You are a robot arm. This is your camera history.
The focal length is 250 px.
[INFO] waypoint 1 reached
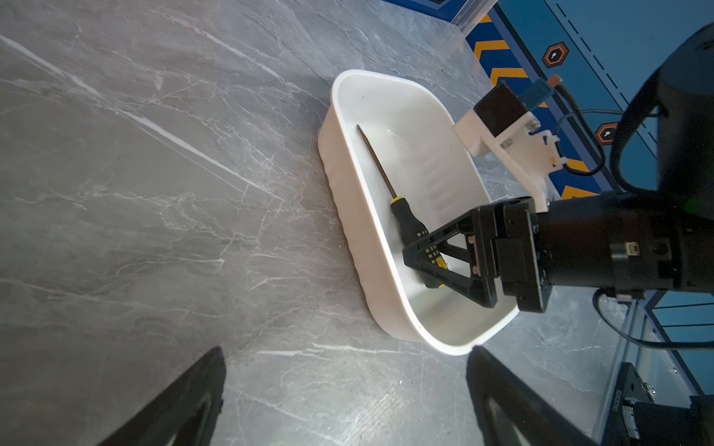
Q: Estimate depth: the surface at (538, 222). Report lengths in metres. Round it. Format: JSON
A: {"value_m": 0.18}
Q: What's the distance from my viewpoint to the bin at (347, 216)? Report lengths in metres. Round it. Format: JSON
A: {"value_m": 0.23}
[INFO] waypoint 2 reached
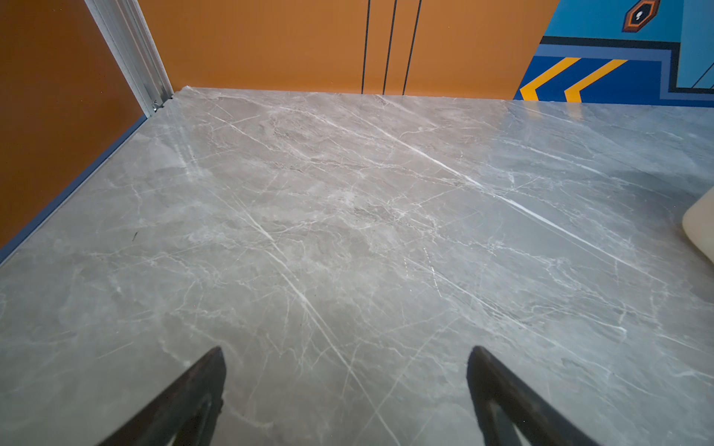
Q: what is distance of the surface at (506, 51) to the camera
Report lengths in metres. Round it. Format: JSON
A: {"value_m": 0.41}
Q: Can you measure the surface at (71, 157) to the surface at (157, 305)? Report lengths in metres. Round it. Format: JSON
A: {"value_m": 0.24}
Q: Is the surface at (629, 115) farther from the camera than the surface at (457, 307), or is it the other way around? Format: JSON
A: {"value": "surface at (629, 115)"}
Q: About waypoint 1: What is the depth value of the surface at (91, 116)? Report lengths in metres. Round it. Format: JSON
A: {"value_m": 0.18}
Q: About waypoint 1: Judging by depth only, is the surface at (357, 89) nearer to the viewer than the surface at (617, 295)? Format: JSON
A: {"value": false}
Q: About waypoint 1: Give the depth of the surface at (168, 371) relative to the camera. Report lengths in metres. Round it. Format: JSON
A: {"value_m": 0.15}
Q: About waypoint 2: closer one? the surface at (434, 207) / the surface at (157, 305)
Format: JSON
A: {"value": "surface at (157, 305)"}
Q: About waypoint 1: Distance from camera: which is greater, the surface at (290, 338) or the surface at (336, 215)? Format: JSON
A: {"value": "surface at (336, 215)"}
